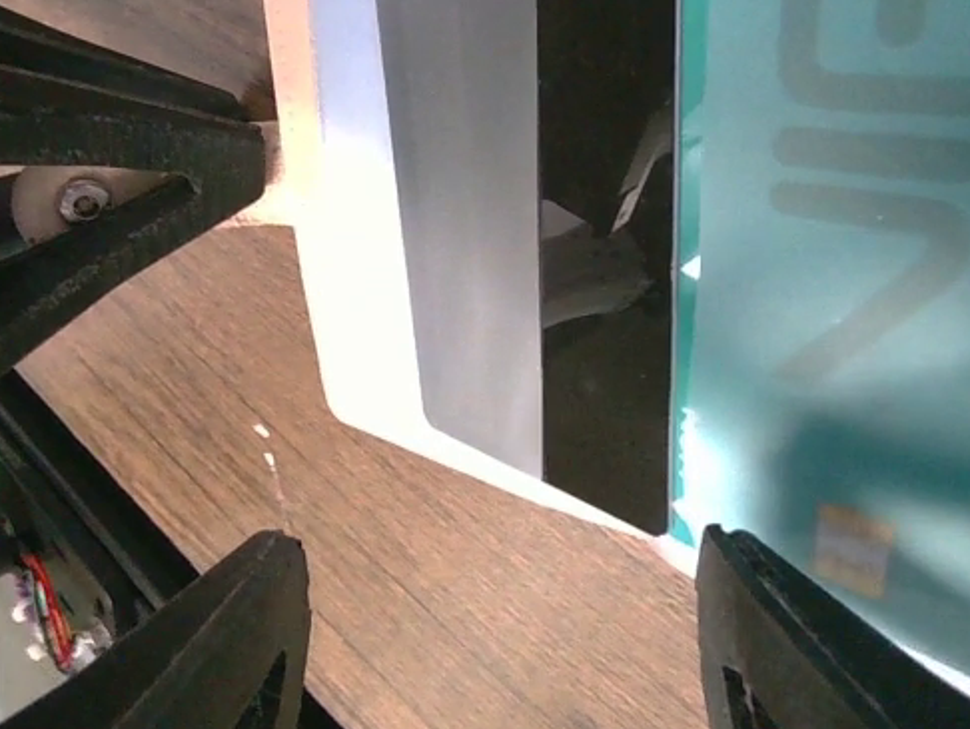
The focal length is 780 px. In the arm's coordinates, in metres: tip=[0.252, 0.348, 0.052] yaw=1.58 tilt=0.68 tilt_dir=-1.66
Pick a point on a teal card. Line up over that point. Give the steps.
Teal card: pixel (913, 174)
Spot straight below the gripper: (633, 464)
Error right in the image ≈ 0.031 m
Error up in the image ≈ 0.050 m
Image right, in the arm's axes = (cos(yaw), sin(yaw)) = (cos(1.58), sin(1.58)) = (-0.009, 1.000)
Image up, in the arm's axes = (-sin(yaw), cos(yaw)) = (-1.000, -0.009)
Move = error right × image right + error up × image up = 0.031 × (-0.009, 1.000) + 0.050 × (-1.000, -0.009) = (-0.050, 0.031) m
Goal = tip + move = (0.252, 0.348) + (-0.050, 0.031) = (0.202, 0.379) m
Distance to move = √((-0.050)² + 0.031²) = 0.059 m
Already lined up (within 0.02 m)? 0.059 ≥ 0.02, so no
